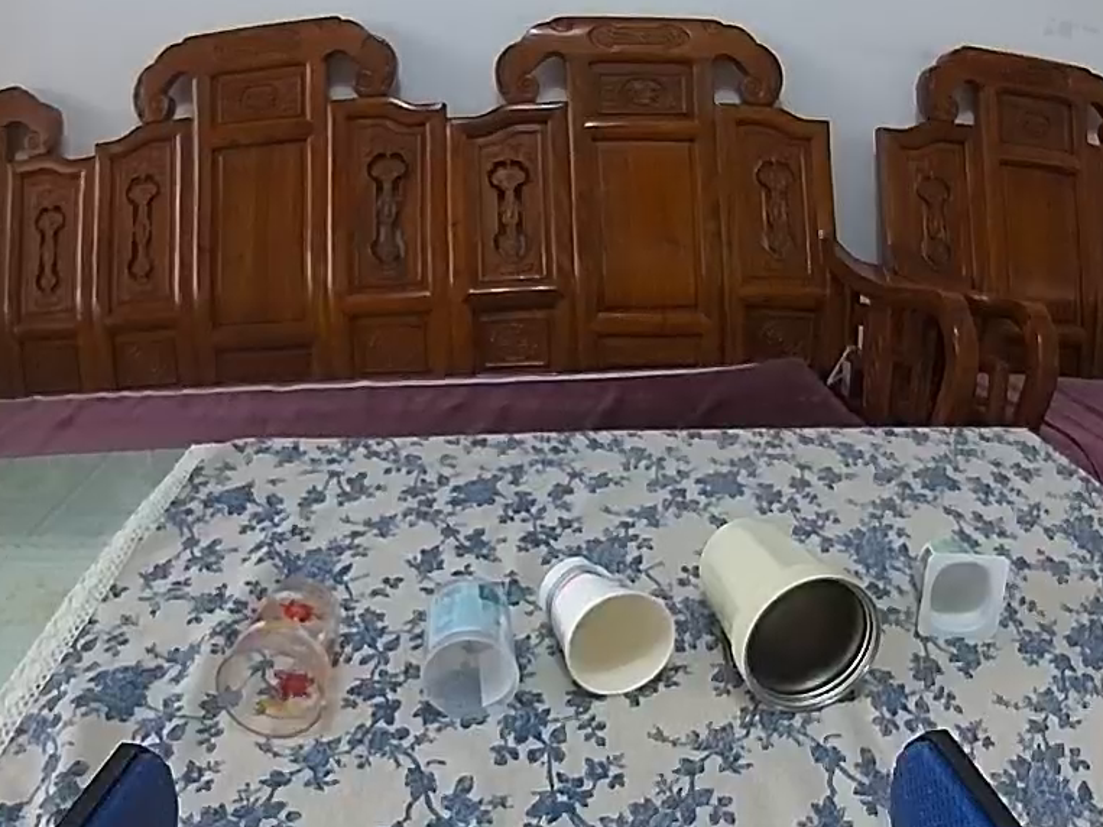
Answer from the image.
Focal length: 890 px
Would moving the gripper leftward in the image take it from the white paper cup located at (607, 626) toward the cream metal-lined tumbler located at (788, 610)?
no

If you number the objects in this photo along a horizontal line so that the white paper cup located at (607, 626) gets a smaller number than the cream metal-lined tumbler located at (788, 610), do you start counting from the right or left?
left

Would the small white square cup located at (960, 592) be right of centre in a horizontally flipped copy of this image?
no

